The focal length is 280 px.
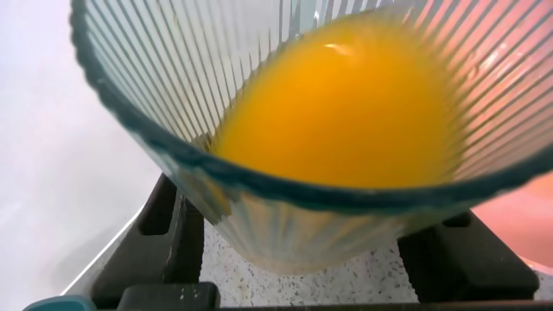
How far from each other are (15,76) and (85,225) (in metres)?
0.212

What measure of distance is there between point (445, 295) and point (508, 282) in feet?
0.047

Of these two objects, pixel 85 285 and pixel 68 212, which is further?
pixel 85 285

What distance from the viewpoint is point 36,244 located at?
0.351 metres

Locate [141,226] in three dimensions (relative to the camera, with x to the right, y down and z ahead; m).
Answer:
(-0.038, 0.021, 0.081)

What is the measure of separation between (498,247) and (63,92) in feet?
1.047

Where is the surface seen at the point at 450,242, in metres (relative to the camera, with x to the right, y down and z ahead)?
(0.046, 0.023, 0.071)

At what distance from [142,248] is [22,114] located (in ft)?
0.881

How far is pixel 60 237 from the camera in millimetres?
360

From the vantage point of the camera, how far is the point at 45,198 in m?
0.314

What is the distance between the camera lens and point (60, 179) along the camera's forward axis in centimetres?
30.7

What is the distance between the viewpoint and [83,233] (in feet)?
1.226

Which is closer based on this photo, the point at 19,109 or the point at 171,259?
the point at 171,259

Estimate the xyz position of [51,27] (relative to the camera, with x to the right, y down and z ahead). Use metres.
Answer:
(-0.175, -0.102, 0.220)

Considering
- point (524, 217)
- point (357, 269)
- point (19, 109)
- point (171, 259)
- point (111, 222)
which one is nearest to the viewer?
point (171, 259)

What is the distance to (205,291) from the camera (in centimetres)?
6.3

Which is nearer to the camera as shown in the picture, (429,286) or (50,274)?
(429,286)

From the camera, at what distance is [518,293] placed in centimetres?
6.4

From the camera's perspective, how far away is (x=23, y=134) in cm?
26.2

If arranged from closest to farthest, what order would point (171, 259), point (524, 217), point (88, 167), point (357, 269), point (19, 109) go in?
point (171, 259), point (524, 217), point (357, 269), point (19, 109), point (88, 167)

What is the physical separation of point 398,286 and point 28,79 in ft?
1.092

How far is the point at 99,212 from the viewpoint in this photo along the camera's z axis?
36.3 cm

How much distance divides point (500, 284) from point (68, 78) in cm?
31.4
